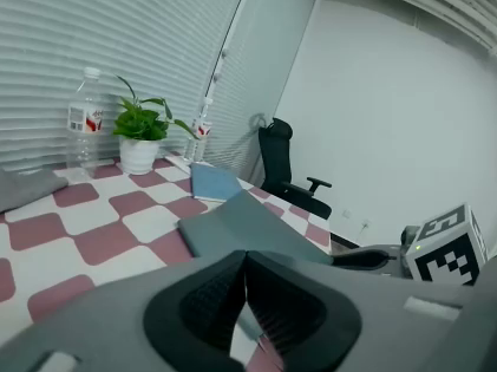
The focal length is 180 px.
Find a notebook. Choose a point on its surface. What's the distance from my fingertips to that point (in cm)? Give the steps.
Where the fingertips would meet: at (256, 246), depth ≈ 11.0 cm
Notebook: at (213, 183), depth ≈ 50.4 cm
Ahead = object depth - fingertip depth = 50.4 - 11.0 = 39.4 cm
Right of the fingertips ≈ -9.9 cm
Down from the fingertips ≈ 0.0 cm
Straight-line distance = sqrt(ahead^2 + right^2 + down^2) = sqrt(39.4^2 + (-9.9)^2 + 0.0^2) = 40.6 cm
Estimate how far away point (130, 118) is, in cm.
38.9
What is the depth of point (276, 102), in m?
1.658
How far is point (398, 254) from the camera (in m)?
0.170
